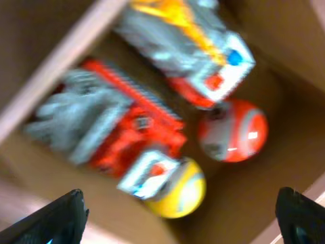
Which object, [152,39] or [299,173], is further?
[299,173]

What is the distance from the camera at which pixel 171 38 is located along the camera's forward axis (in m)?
0.127

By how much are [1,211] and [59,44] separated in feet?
0.414

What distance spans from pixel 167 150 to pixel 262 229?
0.102 m

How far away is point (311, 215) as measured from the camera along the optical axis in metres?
0.066

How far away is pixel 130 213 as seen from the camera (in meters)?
0.178

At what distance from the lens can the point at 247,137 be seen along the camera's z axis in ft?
0.572

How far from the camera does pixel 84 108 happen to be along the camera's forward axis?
14.2 centimetres

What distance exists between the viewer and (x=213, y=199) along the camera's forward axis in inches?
9.04

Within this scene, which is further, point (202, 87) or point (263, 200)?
point (263, 200)

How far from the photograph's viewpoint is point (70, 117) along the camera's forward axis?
5.62 inches

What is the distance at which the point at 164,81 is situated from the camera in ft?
0.671

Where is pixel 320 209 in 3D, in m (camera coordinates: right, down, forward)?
(0.051, 0.028, 0.066)

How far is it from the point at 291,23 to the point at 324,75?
4.8 cm

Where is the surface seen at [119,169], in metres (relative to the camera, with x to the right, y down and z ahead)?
(-0.028, 0.032, 0.149)

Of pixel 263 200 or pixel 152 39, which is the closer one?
pixel 152 39

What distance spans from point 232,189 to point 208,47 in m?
0.152
